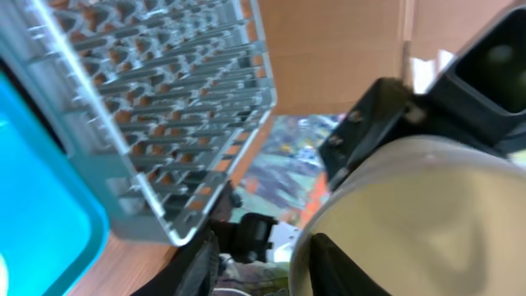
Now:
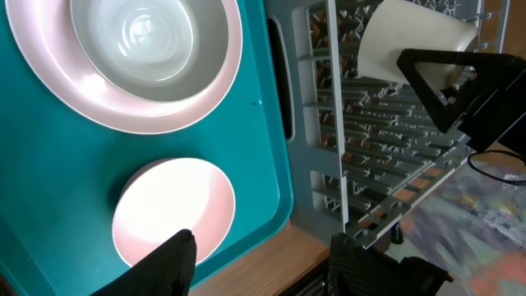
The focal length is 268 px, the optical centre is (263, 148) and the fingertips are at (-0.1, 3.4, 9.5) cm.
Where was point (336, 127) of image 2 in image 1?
[108, 127]
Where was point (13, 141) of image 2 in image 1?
out of view
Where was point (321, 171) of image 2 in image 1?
[117, 176]
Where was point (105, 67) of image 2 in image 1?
out of view
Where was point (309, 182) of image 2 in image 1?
[110, 191]
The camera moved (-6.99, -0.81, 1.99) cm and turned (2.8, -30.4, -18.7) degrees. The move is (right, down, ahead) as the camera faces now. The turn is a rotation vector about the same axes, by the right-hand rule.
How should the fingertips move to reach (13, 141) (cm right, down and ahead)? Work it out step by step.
In image 1: out of view, so can't triangulate
Depth ≈ 21.2 cm
Right of the camera ≈ -20.1 cm
Down from the camera ≈ -0.6 cm
Offset = (right, down, depth) − fingertips = (-20.1, -0.6, 21.2) − (-0.1, 3.4, 9.5) = (-20.0, -4.0, 11.7) cm
If I closed now, would that point be between the fingertips? no
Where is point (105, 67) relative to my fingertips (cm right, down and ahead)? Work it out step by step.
In image 1: out of view, so can't triangulate
Depth ≈ 22.4 cm
Right of the camera ≈ -13.4 cm
Down from the camera ≈ -6.9 cm
Offset = (right, down, depth) − fingertips = (-13.4, -6.9, 22.4) − (-0.1, 3.4, 9.5) = (-13.3, -10.3, 12.9) cm
If I closed now, would that point be between the fingertips? no
